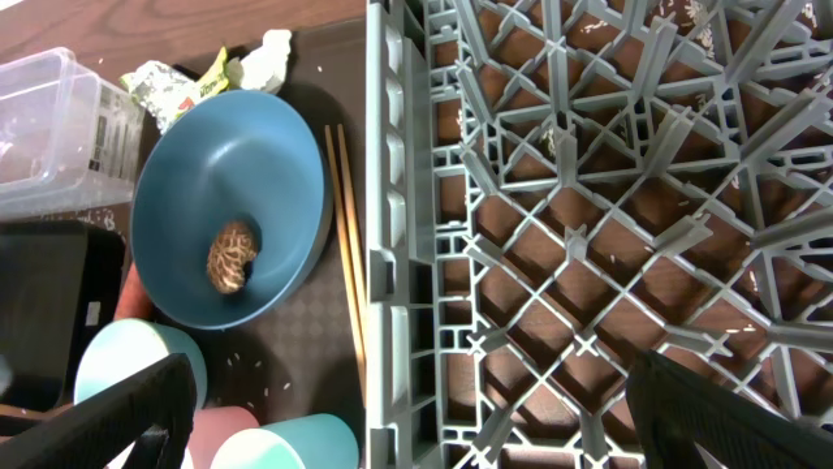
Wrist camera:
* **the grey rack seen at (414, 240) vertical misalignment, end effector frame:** 5.0 centimeters down
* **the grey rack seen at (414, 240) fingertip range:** 18.7 centimeters
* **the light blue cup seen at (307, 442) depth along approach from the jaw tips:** 11.5 centimeters
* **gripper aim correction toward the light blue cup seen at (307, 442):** 6.7 centimeters to the left and 16.1 centimeters down
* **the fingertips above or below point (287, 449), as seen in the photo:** above
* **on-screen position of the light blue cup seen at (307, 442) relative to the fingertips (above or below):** below
